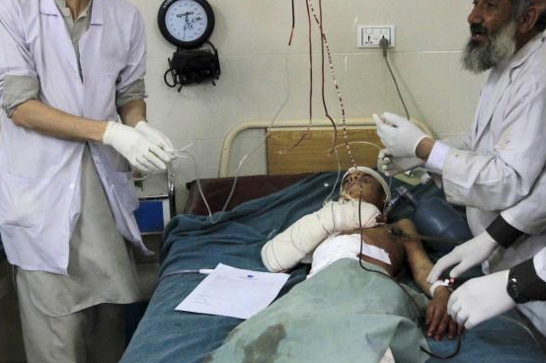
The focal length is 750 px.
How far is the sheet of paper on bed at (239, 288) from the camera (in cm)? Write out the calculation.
Edge pixels: (175, 309), (289, 276)
Real size ≈ 33.1 cm
Size in the image = √((289 - 175)² + (309 - 276)²) = 119 px
Depth = focal length · real size / size in the image = 750 · 33.1 / 119 = 208.6 cm
